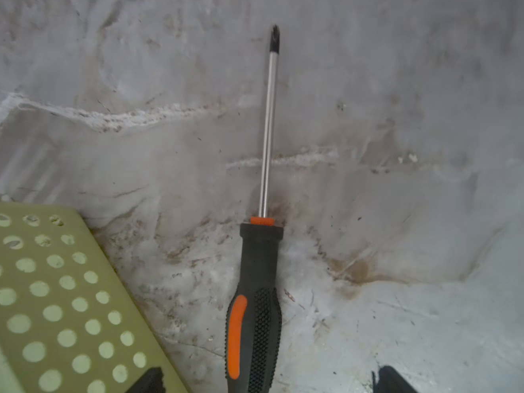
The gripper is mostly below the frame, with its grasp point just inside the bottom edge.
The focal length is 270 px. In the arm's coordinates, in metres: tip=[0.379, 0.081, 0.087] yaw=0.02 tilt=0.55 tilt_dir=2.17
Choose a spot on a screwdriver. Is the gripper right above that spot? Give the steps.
Screwdriver: pixel (253, 323)
Where the gripper would land: (304, 316)
Gap right in the picture ≈ -0.022 m
Gap up in the picture ≈ 0.002 m
Picture right, in the arm's axes = (cos(yaw), sin(yaw)) = (cos(0.02), sin(0.02)) = (1.000, 0.020)
Picture up, in the arm's axes = (-sin(yaw), cos(yaw)) = (-0.020, 1.000)
Move = gap right × picture right + gap up × picture up = -0.022 × (1.000, 0.020) + 0.002 × (-0.020, 1.000) = (-0.022, 0.002) m
Goal = tip + move = (0.379, 0.081) + (-0.022, 0.002) = (0.357, 0.083) m
Distance to move = √((-0.022)² + 0.002²) = 0.022 m
Lined up (within 0.02 m)? 0.022 ≥ 0.02, so no
